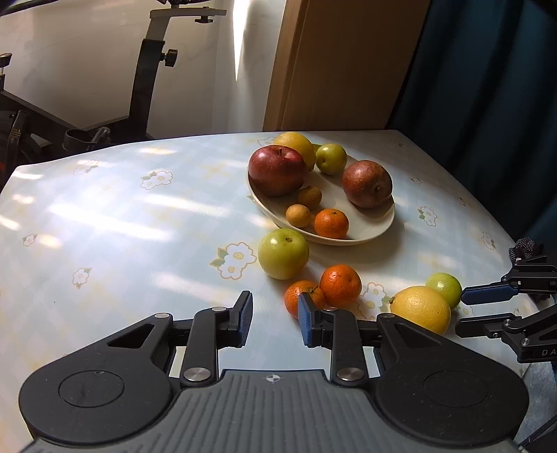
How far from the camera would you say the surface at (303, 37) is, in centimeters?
I'd estimate 35.4 centimeters.
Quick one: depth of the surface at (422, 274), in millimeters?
Estimated at 280 millimeters.
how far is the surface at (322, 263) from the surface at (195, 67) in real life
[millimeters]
That's roughly 932 millimeters.
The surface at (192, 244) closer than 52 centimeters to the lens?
Yes
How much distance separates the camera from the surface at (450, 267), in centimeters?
Roughly 29.6 centimeters from the viewpoint.
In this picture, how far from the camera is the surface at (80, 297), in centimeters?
Its depth is about 19.1 centimeters.
